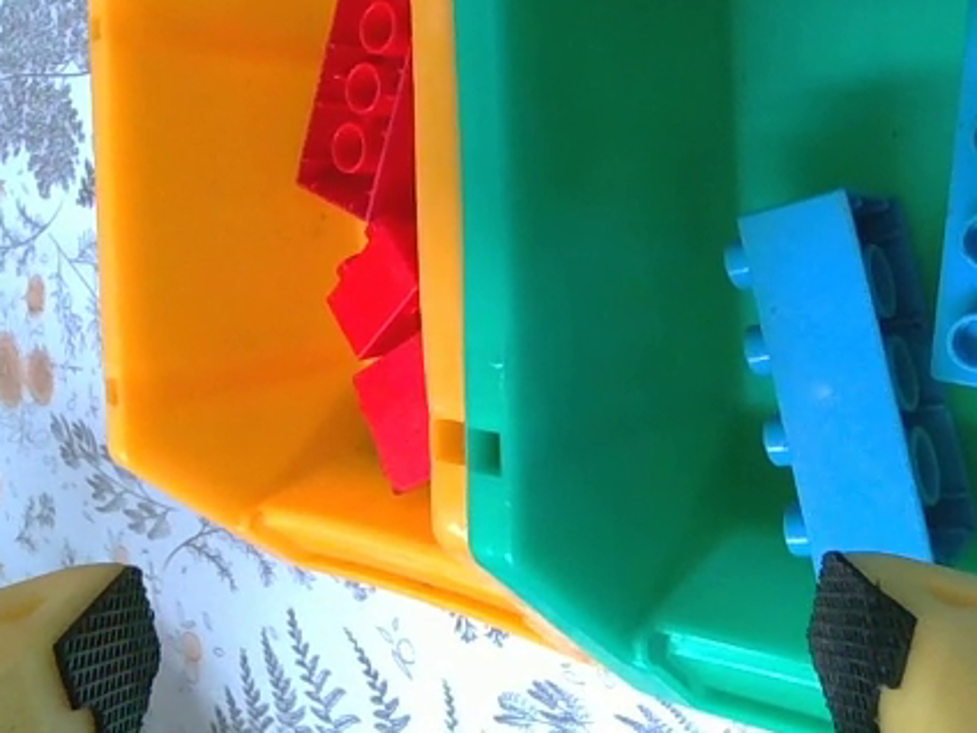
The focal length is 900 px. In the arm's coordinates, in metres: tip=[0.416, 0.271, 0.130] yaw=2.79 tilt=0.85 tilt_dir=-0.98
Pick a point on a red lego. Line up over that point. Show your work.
Red lego: pixel (390, 386)
Spot straight below the gripper: (795, 470)
Offset right in the picture ≈ -0.100 m
Offset up in the picture ≈ 0.007 m
Picture right, in the arm's axes = (cos(yaw), sin(yaw)) = (cos(2.79), sin(2.79)) = (-0.939, 0.344)
Picture up, in the arm's axes = (-sin(yaw), cos(yaw)) = (-0.344, -0.939)
Move = offset right × picture right + offset up × picture up = -0.100 × (-0.939, 0.344) + 0.007 × (-0.344, -0.939) = (0.091, -0.041) m
New position = tip + move = (0.416, 0.271) + (0.091, -0.041) = (0.507, 0.230) m
Distance to move = √(0.091² + (-0.041)²) = 0.100 m
Lined up to begin with (within 0.02 m)? 0.100 ≥ 0.02, so no
